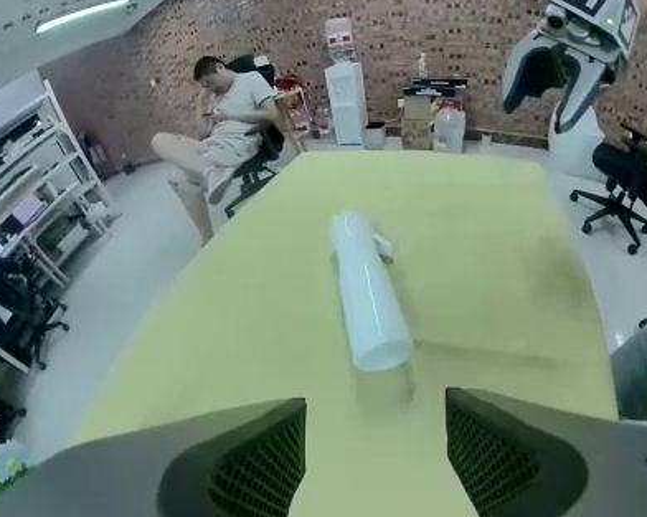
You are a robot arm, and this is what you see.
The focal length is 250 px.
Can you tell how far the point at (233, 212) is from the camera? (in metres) Estimated at 1.995 m.
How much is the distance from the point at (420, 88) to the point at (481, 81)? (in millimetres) Estimated: 708 mm.
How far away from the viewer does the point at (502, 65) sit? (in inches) About 63.1 in from the camera.
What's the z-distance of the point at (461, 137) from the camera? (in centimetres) Roughly 179.6 cm from the viewpoint.
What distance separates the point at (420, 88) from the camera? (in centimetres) About 178.6 cm from the camera.
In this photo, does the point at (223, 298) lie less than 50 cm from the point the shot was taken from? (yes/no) Yes
